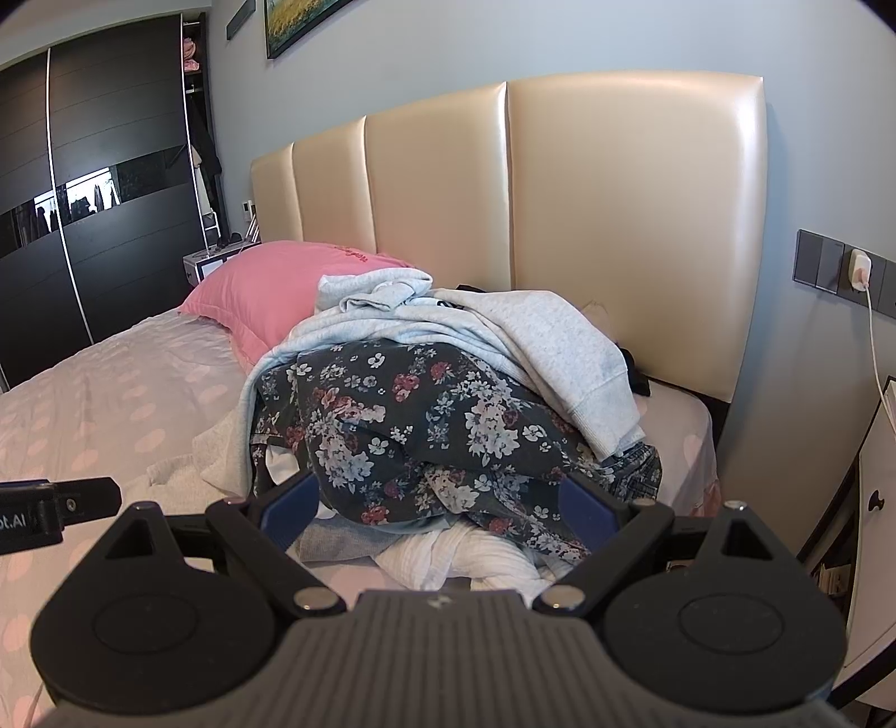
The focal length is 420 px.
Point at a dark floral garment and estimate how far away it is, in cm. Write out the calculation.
Pixel: (406, 433)
Edges: (442, 515), (472, 356)
Size in the image = sqrt((472 - 442)^2 + (515 - 356)^2) = 162 px
Actual size: about 15.6 cm
Distance from the camera = focal length * actual size / size in the image = 420 * 15.6 / 162 = 40.4 cm
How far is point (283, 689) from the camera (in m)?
0.037
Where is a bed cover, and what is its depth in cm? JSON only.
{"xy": [129, 402], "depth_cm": 79.8}
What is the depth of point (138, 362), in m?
1.004
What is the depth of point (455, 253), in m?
0.915
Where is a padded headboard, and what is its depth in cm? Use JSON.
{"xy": [617, 193], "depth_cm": 59.4}
